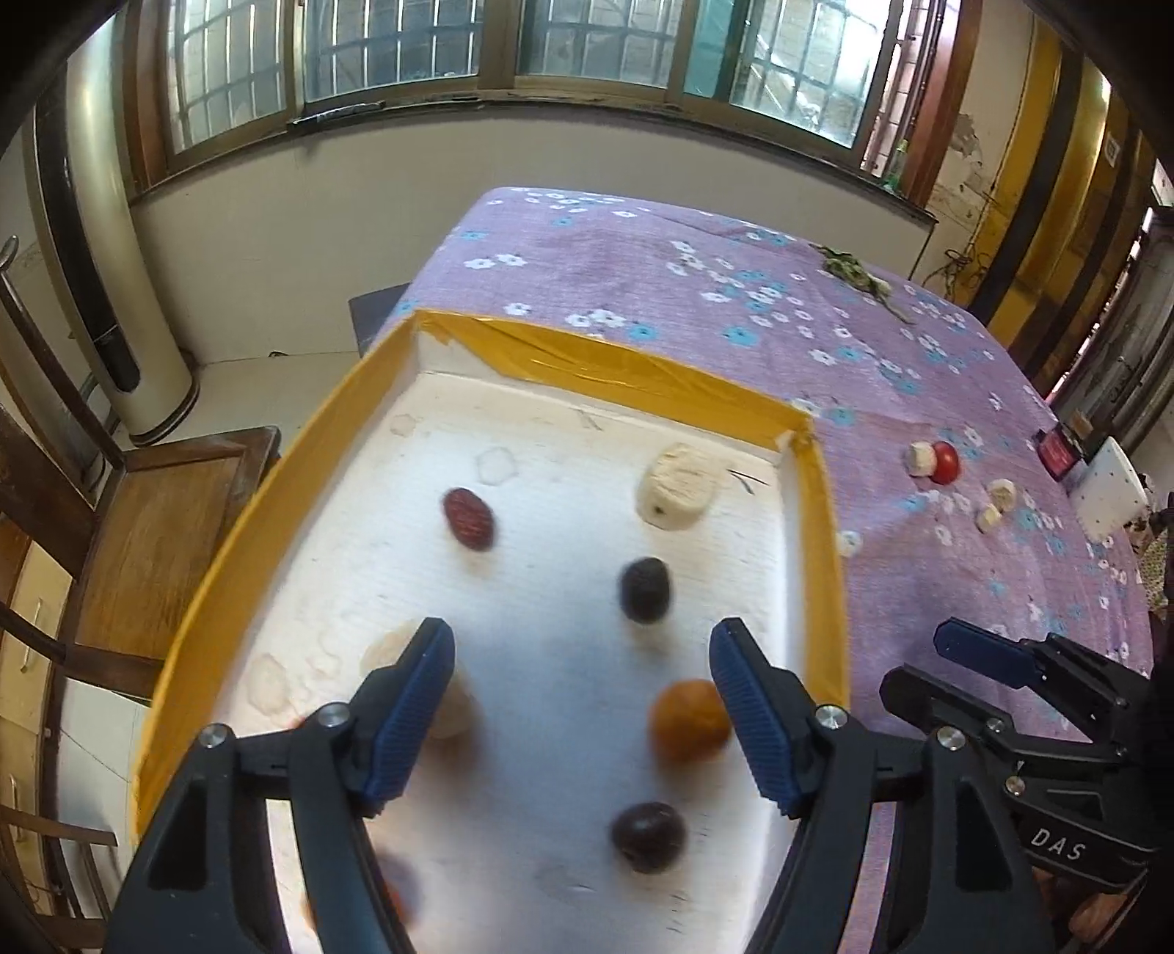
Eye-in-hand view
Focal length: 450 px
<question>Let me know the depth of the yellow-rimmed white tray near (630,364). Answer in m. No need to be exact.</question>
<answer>About 0.23 metres.</answer>
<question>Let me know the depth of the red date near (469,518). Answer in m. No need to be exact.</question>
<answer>About 0.18 metres.</answer>
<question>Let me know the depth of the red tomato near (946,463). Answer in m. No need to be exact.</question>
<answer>About 0.24 metres.</answer>
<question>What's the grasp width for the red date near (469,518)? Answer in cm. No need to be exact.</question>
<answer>About 2 centimetres.</answer>
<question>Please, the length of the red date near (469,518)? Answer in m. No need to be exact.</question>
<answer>About 0.03 metres.</answer>
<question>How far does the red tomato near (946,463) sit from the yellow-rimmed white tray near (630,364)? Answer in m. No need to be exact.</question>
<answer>About 0.24 metres.</answer>
